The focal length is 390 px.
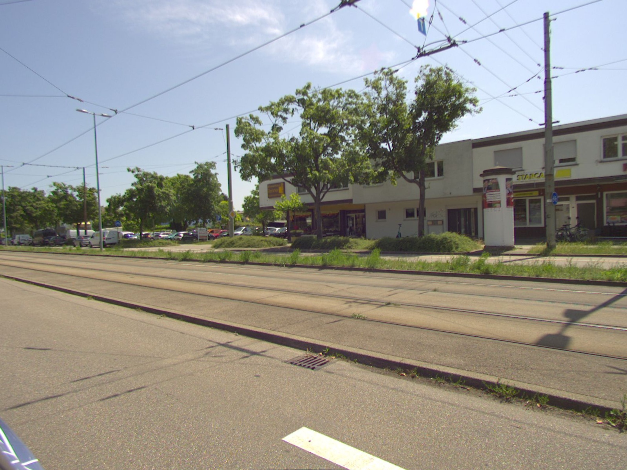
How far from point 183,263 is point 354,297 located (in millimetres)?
12512

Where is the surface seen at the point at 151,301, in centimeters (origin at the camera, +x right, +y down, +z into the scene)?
(-356, 142, 855)

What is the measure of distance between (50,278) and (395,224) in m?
25.3

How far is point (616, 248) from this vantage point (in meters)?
17.4

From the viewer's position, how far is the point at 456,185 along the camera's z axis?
27913mm

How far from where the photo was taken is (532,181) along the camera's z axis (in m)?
24.9

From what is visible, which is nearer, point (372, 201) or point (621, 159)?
point (621, 159)

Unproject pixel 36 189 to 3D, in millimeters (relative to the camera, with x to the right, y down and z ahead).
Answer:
(-51039, -8104, 71233)

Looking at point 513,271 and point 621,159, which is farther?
point 621,159

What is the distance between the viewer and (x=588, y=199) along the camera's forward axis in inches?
1001

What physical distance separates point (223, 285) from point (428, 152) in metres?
20.4

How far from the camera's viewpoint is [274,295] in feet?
28.8

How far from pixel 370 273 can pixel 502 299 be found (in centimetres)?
481

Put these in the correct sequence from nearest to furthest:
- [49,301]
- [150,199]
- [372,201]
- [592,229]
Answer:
1. [49,301]
2. [592,229]
3. [372,201]
4. [150,199]

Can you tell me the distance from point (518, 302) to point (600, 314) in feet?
4.31

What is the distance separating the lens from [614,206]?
23.8m

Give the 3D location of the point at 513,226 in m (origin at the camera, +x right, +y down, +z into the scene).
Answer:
(10.05, -0.40, 19.82)

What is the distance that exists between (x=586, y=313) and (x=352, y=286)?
4.93 m

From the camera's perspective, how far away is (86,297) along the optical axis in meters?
9.96

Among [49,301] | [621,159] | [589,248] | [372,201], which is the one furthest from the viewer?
[372,201]

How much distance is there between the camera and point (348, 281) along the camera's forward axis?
10.9 meters

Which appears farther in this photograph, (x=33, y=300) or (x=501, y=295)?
(x=33, y=300)

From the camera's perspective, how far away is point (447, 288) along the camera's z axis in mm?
9054
